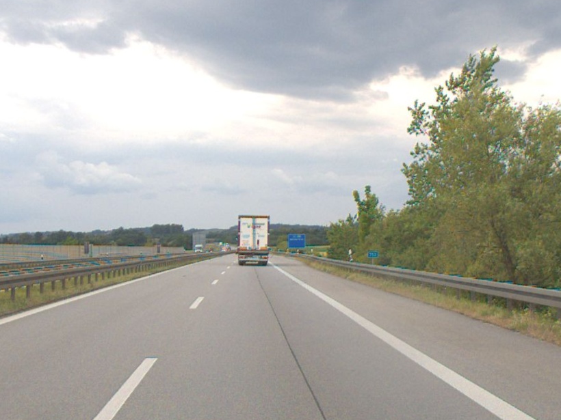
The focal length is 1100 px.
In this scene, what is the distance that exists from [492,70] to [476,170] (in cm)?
1157

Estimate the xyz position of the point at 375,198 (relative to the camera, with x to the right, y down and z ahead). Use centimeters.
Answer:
(641, -75, 7521)

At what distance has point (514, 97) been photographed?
39079 millimetres

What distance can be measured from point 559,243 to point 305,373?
26.4m

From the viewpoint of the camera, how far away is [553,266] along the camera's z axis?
37743mm

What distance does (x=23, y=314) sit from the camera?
2376 cm

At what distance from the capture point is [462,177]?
38868 mm

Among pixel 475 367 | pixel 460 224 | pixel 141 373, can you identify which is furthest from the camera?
pixel 460 224

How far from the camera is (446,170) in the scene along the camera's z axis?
39041 millimetres

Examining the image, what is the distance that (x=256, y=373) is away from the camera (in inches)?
517

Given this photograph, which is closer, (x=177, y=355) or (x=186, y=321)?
(x=177, y=355)

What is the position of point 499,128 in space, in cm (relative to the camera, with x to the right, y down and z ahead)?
(749, -267, 3793)

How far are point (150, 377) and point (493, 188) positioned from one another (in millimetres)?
25803

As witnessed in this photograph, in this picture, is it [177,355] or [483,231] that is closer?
[177,355]

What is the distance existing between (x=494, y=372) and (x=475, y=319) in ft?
32.5

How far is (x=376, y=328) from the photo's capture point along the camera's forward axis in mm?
20365

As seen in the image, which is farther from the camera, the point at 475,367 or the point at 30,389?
the point at 475,367

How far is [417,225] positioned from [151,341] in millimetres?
33565

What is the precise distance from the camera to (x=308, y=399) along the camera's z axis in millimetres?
10969

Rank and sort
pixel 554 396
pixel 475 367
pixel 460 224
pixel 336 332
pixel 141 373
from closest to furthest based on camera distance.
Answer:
pixel 554 396, pixel 141 373, pixel 475 367, pixel 336 332, pixel 460 224

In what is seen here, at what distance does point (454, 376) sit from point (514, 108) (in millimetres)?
27619

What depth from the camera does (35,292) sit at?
3197 cm

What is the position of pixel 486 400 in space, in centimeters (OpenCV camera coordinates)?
(204, 180, 1095)
